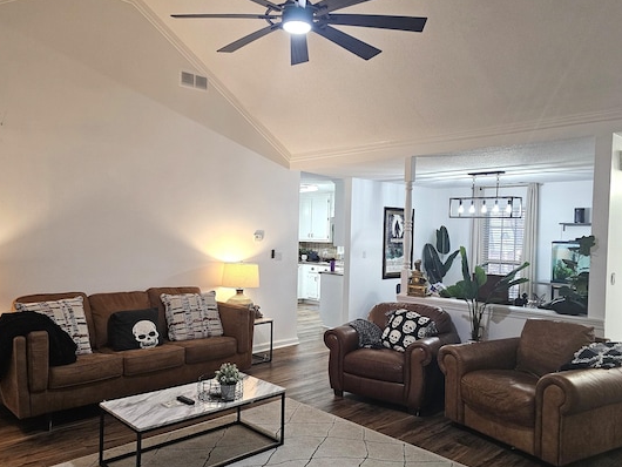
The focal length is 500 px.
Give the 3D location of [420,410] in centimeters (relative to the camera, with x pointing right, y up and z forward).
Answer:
(92, -149, 425)

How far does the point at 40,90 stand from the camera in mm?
4450

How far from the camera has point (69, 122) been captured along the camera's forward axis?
15.2 ft

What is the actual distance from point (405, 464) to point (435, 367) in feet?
3.82

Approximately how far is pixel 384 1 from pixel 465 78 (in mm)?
1005

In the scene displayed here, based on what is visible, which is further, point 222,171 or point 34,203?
point 222,171

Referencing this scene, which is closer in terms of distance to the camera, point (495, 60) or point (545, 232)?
point (495, 60)

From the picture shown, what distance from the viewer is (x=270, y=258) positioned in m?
6.44

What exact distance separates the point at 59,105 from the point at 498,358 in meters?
4.45

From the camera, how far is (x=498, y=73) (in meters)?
4.24

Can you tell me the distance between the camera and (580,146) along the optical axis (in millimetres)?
5029

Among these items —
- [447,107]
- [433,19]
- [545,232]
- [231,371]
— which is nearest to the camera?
[231,371]

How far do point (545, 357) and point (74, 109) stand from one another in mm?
4664

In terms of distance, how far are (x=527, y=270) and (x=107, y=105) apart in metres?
6.73

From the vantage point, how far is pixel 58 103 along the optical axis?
4558 millimetres

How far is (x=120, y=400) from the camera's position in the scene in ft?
10.4

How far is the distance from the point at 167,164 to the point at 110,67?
1.09 metres

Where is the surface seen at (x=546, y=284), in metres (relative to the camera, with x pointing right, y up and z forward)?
(3.64, -0.80, 7.95)

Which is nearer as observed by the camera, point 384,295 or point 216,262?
point 216,262

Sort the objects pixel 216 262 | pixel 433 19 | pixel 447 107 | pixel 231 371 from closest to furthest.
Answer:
pixel 231 371 → pixel 433 19 → pixel 447 107 → pixel 216 262

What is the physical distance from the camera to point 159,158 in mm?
5304

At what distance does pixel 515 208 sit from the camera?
732 centimetres

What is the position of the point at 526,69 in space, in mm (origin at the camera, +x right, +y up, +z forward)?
(1708, 1299, 4115)
